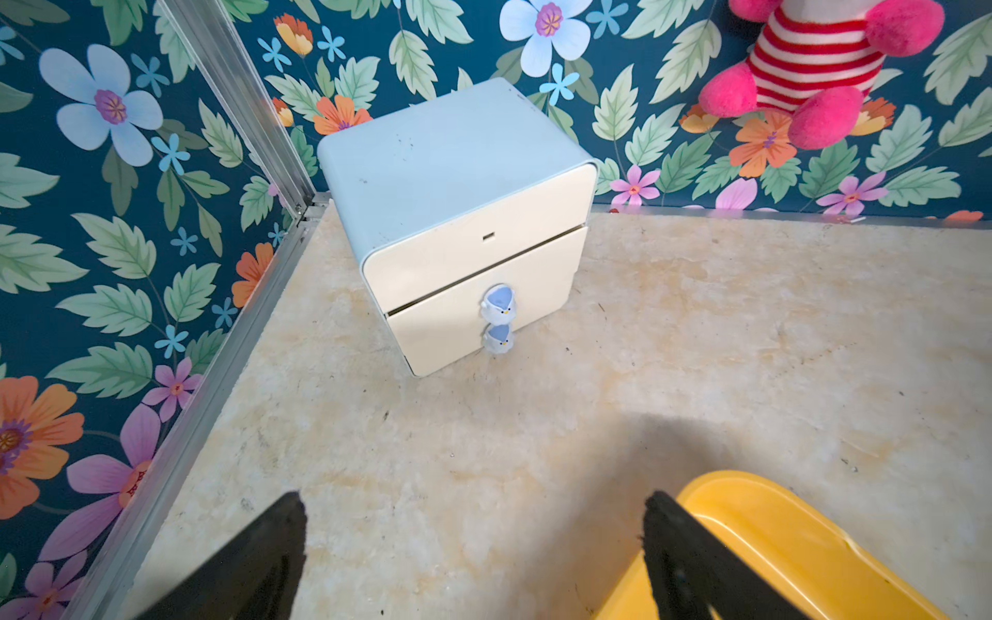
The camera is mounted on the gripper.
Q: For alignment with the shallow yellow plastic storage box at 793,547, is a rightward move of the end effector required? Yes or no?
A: Yes.
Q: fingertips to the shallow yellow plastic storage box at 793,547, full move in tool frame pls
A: Right 20.4 cm, down 14.3 cm, forward 7.4 cm.
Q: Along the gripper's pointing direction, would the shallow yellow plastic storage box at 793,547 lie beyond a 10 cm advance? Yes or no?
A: No.
